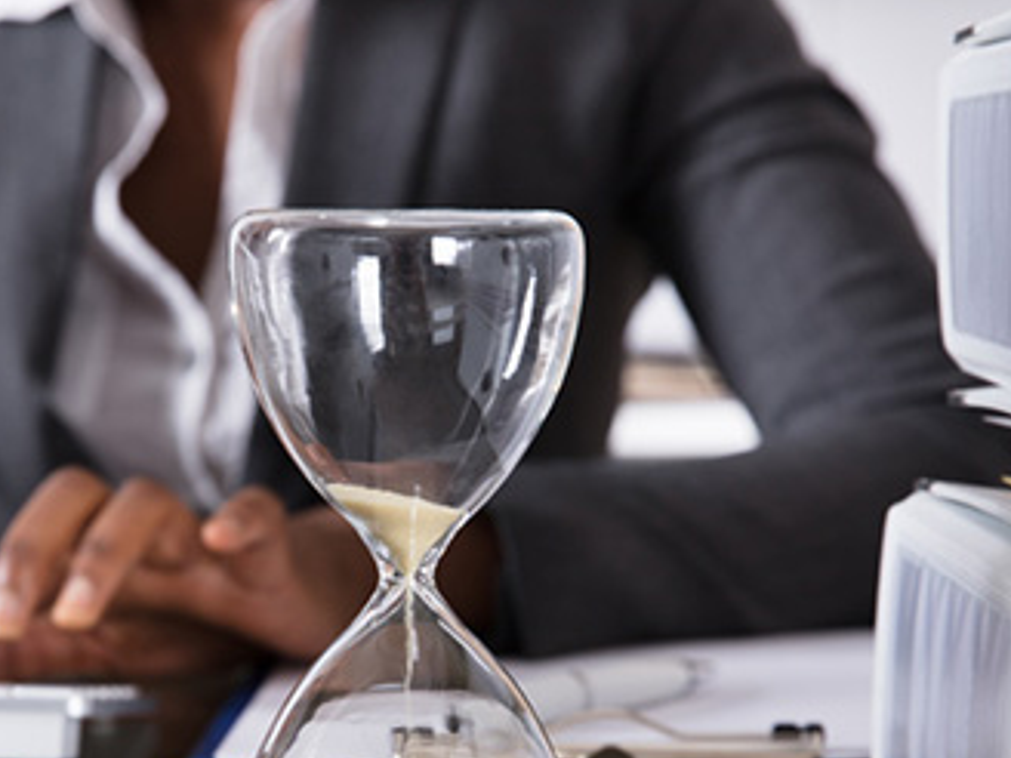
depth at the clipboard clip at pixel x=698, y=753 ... 39.0 inches
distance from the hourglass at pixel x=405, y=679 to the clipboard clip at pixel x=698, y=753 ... 7.8 inches
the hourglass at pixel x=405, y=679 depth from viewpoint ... 32.4 inches
